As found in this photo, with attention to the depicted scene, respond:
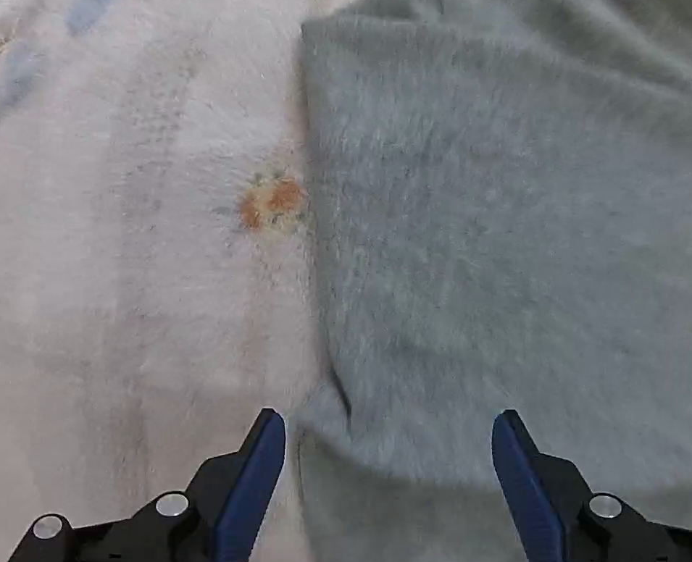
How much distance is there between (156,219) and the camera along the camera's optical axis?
21.0 cm

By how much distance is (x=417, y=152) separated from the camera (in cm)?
18.2

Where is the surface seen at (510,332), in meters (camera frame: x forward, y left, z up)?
(0.165, -0.065, -0.020)

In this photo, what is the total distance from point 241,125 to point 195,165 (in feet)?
0.10

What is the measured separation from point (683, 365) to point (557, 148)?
111 mm

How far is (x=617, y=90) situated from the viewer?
16.2 cm

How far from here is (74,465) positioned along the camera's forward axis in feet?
0.70

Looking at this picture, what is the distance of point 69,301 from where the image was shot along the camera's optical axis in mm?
221

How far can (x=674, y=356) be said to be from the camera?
14.9 cm

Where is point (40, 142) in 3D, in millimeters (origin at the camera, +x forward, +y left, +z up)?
(245, 215, 100)

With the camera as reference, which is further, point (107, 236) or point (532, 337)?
point (107, 236)

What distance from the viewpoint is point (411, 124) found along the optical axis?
0.18 m

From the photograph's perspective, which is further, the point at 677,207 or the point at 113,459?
the point at 113,459

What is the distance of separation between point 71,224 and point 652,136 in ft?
1.02

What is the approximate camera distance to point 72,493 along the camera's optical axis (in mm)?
215

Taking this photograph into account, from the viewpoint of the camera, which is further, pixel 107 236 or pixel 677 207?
pixel 107 236

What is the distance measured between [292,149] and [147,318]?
107 millimetres

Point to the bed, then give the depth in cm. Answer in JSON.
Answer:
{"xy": [98, 204], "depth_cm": 22.2}
